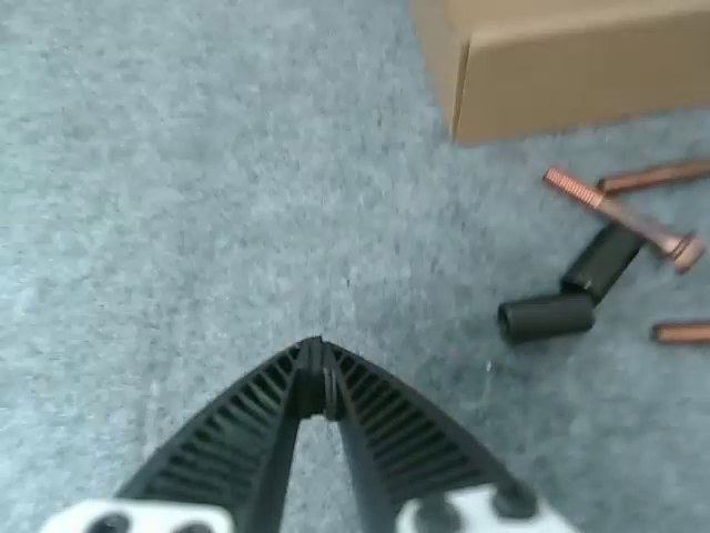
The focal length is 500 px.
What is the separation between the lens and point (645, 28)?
0.674ft

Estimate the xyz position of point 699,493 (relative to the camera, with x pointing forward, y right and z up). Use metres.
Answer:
(0.182, 0.127, -0.083)

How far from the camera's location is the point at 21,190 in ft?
0.884

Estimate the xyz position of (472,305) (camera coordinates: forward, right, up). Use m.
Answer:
(0.221, 0.052, -0.017)

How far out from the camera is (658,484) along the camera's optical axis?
185 millimetres

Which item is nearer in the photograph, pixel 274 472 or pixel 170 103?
pixel 274 472

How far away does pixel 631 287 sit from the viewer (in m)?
0.220

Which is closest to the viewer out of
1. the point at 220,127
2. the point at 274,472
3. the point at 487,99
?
the point at 274,472

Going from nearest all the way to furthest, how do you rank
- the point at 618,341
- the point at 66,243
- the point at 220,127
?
the point at 618,341 < the point at 66,243 < the point at 220,127

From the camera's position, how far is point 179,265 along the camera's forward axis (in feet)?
0.789

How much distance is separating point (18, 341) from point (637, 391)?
0.883 feet

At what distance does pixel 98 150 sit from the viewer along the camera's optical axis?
277 millimetres

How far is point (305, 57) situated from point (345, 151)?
2.96 inches

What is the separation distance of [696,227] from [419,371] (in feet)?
0.474

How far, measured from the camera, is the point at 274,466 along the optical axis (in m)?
0.091

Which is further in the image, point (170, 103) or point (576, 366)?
point (170, 103)

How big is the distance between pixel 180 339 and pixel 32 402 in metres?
0.067

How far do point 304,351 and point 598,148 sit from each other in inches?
8.08

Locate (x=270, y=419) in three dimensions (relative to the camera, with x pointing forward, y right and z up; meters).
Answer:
(0.099, -0.016, -0.030)

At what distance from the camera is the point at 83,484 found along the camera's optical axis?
201 mm

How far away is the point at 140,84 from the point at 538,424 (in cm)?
27.9

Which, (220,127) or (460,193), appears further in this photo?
(220,127)

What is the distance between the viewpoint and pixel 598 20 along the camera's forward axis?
201mm
